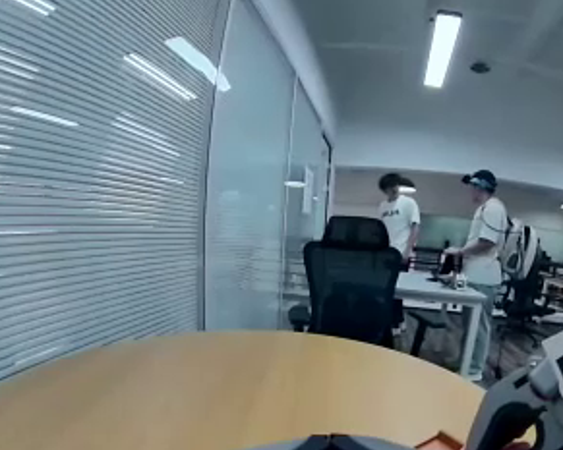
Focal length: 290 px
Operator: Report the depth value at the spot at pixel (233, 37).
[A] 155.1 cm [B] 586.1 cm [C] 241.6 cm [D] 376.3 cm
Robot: [A]
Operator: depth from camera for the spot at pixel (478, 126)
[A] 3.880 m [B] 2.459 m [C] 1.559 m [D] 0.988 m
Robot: [A]
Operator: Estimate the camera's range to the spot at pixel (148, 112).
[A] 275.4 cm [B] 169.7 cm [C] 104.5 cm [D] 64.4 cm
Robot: [C]
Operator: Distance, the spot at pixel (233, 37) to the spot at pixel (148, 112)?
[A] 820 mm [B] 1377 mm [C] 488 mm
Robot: [A]
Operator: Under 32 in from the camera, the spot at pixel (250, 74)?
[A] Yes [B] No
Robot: [B]
